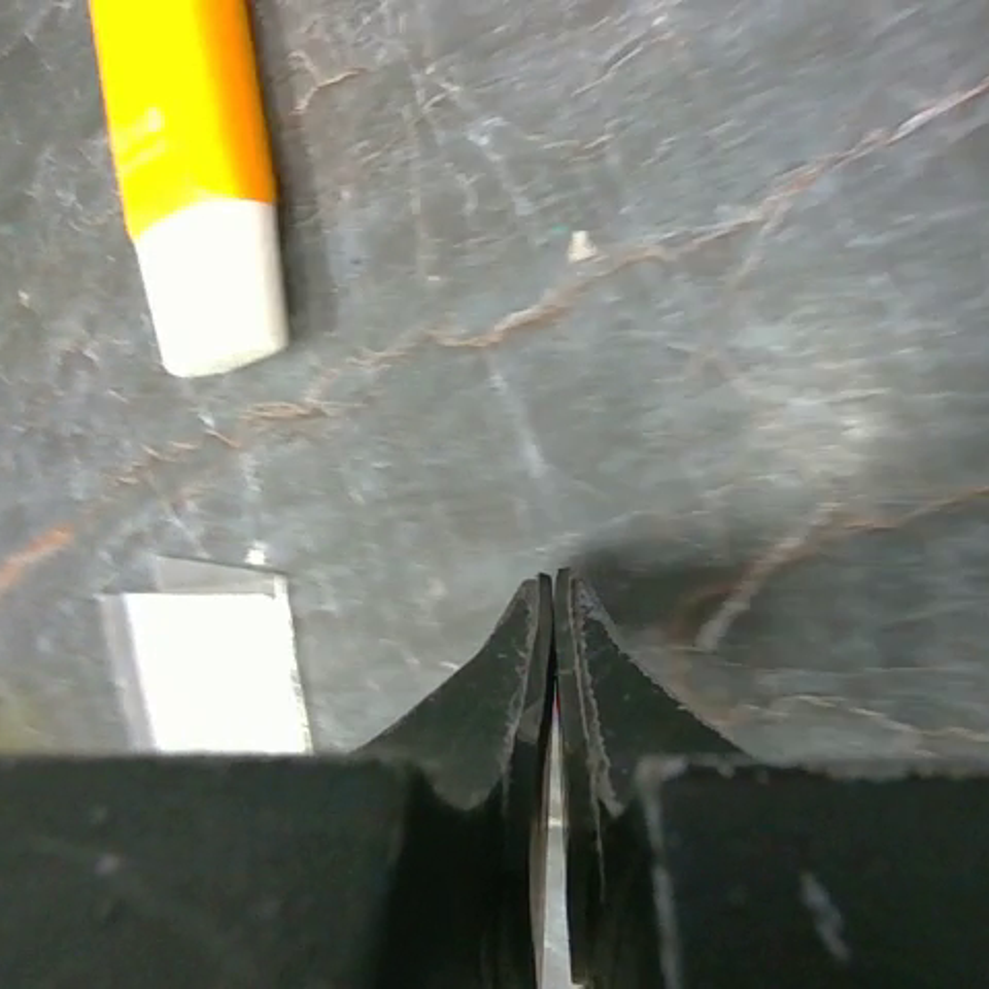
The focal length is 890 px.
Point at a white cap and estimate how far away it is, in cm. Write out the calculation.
Location: (207, 248)
Edge pixels: (199, 202), (237, 367)
Size in the image = sqrt((237 - 199)**2 + (367 - 202)**2) = 169 px
Actual size ~ 3.0 cm
Distance from the camera = focal length * actual size / size in the image = 890 * 3.0 / 169 = 15.8 cm
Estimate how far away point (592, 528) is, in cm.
15.0
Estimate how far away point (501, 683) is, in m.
0.098
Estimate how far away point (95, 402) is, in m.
0.225
